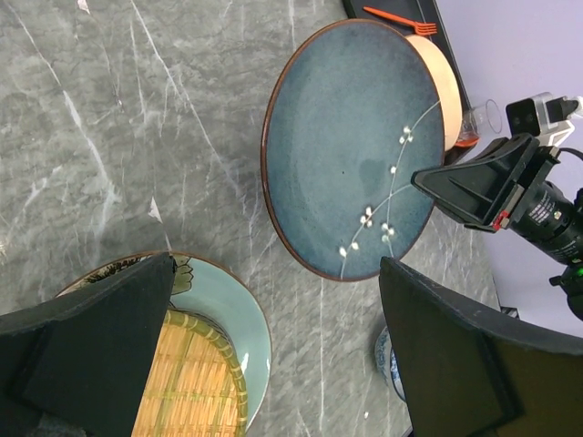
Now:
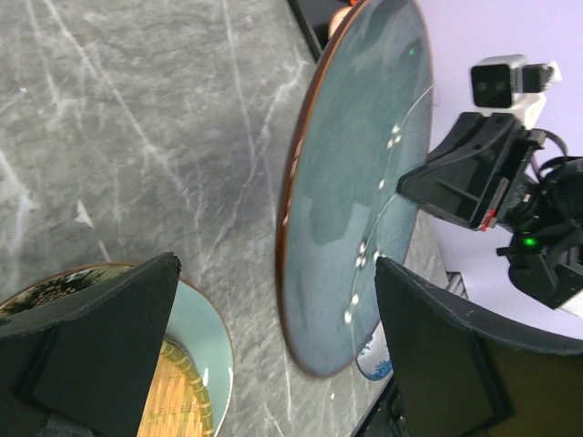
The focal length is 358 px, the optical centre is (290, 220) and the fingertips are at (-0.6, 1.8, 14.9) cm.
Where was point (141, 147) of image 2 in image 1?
[208, 155]
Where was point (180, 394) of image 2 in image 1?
[221, 379]
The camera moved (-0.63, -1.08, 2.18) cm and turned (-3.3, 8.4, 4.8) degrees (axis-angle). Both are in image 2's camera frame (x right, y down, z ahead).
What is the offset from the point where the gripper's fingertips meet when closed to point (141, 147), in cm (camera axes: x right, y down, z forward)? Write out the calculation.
Same point in image 1: (208, 155)
Lens distortion: small
Without the rotation = (208, 155) rotated by (3.3, -8.4, -4.8) degrees = (143, 140)
Shift in y = 140 − 147 = -7 px, too small to triangulate
Estimated depth ≈ 33.6 cm
Right of the camera ≈ -14.1 cm
Down from the camera ≈ -7.0 cm
Offset = (right, down, depth) − fingertips = (-14.1, -7.0, 33.6) − (-0.6, 1.8, 14.9) = (-13.5, -8.8, 18.7) cm
Would the fingertips close on that exact spot? no
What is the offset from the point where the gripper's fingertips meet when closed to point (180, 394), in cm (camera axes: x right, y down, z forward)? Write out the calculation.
Same point in image 1: (221, 379)
Lens distortion: small
Without the rotation = (221, 379) rotated by (3.3, -8.4, -4.8) degrees = (180, 368)
Shift in y = 368 − 394 = -26 px
Pixels from centre = 368 − 220 = 148 px
Depth = (focal length × move down − pixels from centre × move ahead) / shift = (358 × (-1.08) − 148 × 2.18) / (-26) = (-386.64 − 322.64) / (-26) = -709.28 / (-26) = 27.3 cm
Right of the camera = (x − centre x) × depth / focal length = (180 − 290) × 27.3 / 358 = -8.4 cm
Down from the camera = (y − centre y) × depth / focal length = (394 − 220) × 27.3 / 358 = 13.3 cm
Offset = (right, down, depth) − fingertips = (-8.4, 13.3, 27.3) − (-0.6, 1.8, 14.9) = (-7.8, 11.5, 12.4) cm
Would the fingertips close on that exact spot? no
